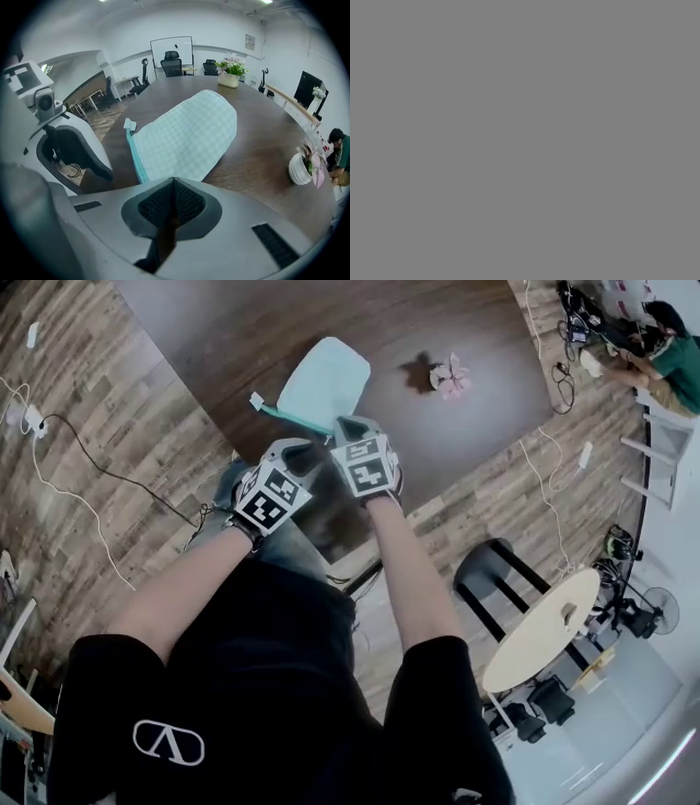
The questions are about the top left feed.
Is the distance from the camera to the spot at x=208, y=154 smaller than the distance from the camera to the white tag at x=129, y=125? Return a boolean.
true
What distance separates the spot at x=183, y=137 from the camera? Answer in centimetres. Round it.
13 cm
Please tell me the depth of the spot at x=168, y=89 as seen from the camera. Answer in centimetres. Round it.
41 cm
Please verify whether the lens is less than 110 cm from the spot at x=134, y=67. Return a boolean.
false
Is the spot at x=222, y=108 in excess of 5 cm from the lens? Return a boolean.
true
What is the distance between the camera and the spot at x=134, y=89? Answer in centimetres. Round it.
207 cm
